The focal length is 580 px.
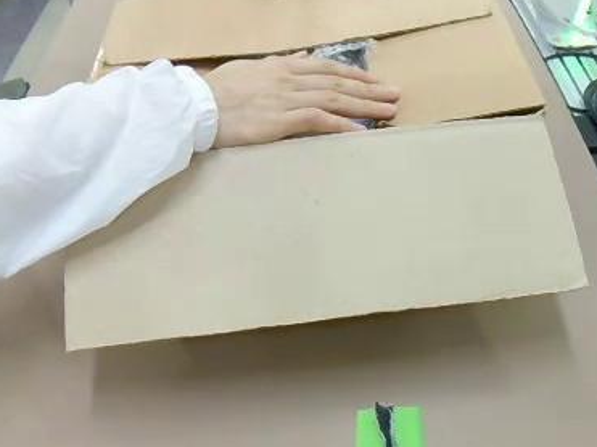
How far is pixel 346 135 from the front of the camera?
1.265 feet

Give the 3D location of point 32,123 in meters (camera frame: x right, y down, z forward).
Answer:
(-0.163, -0.064, 0.331)

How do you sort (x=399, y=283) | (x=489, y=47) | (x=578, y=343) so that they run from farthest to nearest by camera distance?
(x=489, y=47) → (x=578, y=343) → (x=399, y=283)

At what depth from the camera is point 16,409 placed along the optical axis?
0.397 meters

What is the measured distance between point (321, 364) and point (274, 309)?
7.8 centimetres

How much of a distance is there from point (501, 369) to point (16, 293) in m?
0.398

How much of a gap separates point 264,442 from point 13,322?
0.242m

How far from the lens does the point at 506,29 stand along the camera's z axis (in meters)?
0.448

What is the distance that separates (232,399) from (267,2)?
351 millimetres

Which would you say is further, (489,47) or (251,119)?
(489,47)

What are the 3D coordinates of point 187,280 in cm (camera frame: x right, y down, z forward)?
(-6.9, 3.4, 35.5)

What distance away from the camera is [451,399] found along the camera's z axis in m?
0.367

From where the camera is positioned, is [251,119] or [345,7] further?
[345,7]

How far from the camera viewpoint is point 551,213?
1.129 feet

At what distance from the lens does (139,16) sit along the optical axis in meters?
0.528

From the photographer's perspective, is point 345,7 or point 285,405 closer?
point 285,405

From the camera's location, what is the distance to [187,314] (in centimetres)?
34.7

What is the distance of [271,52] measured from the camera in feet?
1.549

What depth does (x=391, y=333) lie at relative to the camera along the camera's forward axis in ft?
1.322

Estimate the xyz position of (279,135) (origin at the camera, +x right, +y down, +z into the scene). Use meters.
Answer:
(-0.013, -0.059, 0.391)

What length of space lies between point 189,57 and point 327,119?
0.160 meters

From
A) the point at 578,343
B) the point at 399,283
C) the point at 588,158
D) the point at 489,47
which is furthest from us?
the point at 588,158

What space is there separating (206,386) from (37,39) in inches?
103.45
